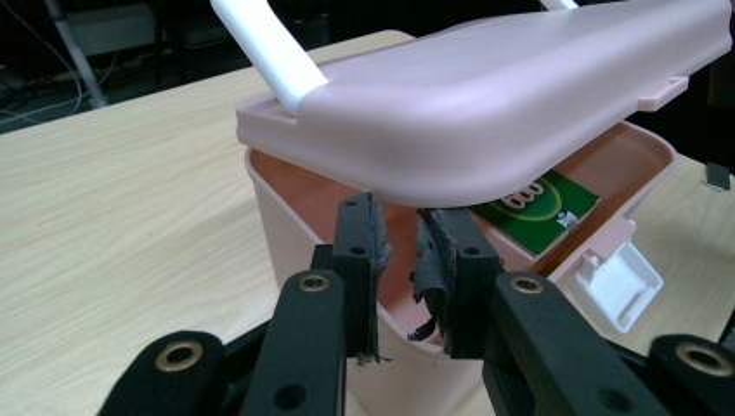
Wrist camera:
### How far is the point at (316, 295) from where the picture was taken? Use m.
about 0.07 m

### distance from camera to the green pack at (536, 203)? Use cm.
about 25 cm

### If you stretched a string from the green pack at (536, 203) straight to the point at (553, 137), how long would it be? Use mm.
about 148 mm

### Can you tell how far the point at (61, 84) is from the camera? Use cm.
about 167 cm

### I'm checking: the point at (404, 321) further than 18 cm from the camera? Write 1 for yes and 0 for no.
1

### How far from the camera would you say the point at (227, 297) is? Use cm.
about 28 cm

